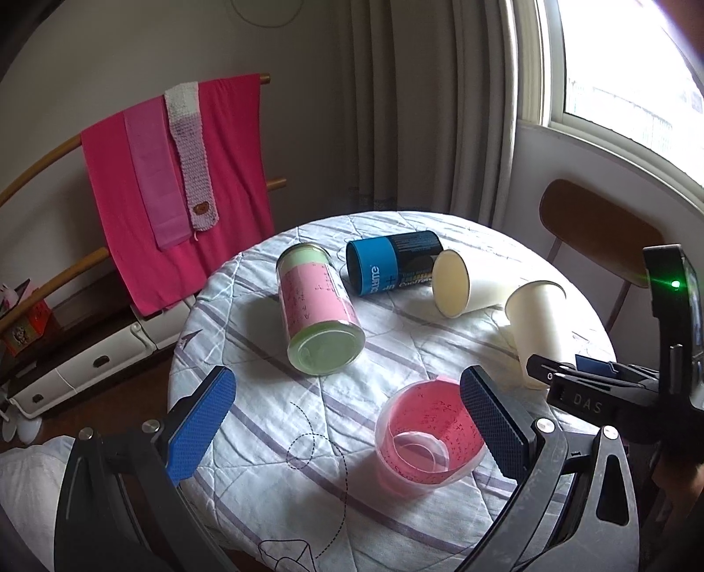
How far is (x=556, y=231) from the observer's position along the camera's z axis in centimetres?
60.2

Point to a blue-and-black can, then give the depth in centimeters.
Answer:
(392, 262), 28.8 centimeters

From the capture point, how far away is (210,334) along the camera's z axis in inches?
10.83

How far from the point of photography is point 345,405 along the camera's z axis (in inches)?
8.21

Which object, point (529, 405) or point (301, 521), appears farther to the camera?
point (529, 405)

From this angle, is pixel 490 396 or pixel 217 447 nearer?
pixel 490 396

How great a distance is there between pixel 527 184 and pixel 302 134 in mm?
1052

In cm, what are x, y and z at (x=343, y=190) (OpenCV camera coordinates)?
(-1.4, -56.4, 147.1)

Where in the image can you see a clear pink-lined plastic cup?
[429, 434]

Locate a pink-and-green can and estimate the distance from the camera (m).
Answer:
(319, 308), 0.213 m

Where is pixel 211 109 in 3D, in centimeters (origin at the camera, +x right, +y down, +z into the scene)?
(-47.8, -64.2, 71.7)

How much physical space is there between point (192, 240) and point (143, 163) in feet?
1.19

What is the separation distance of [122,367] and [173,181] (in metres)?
0.87

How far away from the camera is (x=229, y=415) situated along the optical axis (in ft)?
0.65

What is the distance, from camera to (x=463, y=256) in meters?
0.25

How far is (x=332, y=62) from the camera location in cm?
105.0

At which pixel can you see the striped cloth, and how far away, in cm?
(273, 423), 19.6 cm

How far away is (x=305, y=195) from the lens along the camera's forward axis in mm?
1371

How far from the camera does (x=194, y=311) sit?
1.015 feet

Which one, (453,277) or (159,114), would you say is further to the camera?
(159,114)

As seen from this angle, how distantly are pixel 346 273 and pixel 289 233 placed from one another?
0.16 meters
